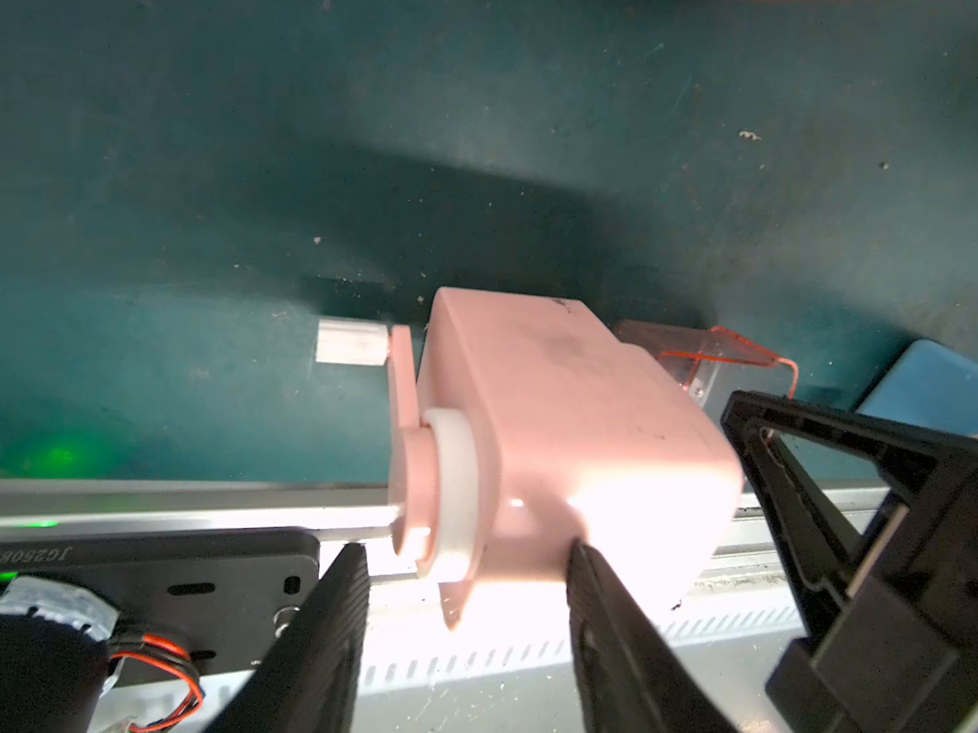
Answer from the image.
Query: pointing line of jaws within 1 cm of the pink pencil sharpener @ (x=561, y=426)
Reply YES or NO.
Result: NO
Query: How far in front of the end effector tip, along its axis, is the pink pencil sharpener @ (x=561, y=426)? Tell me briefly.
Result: Still 0.9 cm.
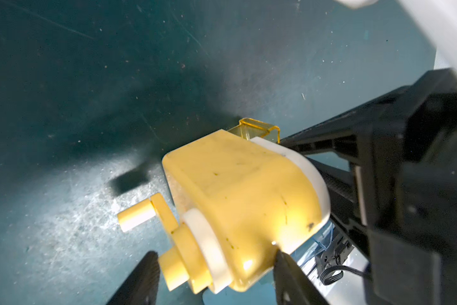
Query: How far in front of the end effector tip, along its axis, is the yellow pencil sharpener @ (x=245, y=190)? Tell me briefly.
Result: Still 1.1 cm.
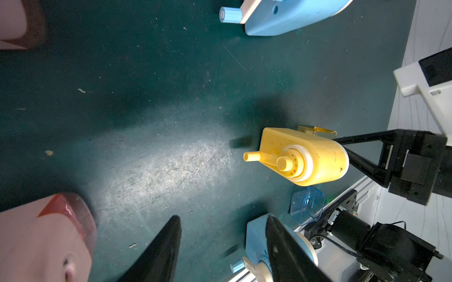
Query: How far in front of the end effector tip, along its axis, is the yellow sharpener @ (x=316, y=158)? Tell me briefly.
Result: Still 6.5 cm.
